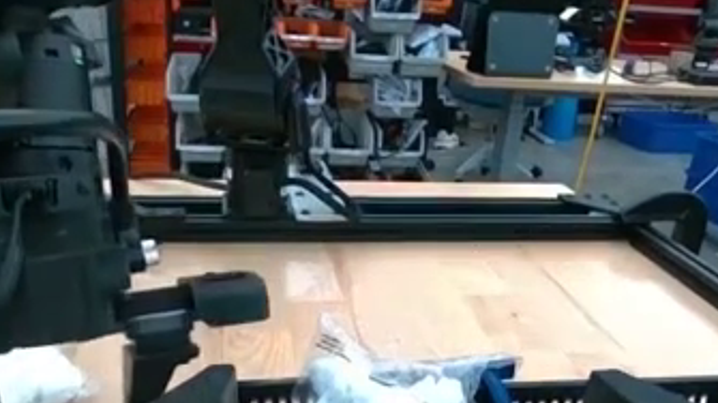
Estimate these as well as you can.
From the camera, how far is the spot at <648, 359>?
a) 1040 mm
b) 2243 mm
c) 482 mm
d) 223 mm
c
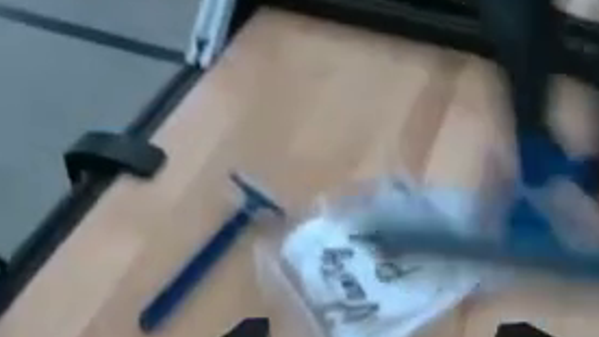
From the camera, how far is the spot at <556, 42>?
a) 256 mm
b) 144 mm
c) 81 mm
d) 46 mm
b
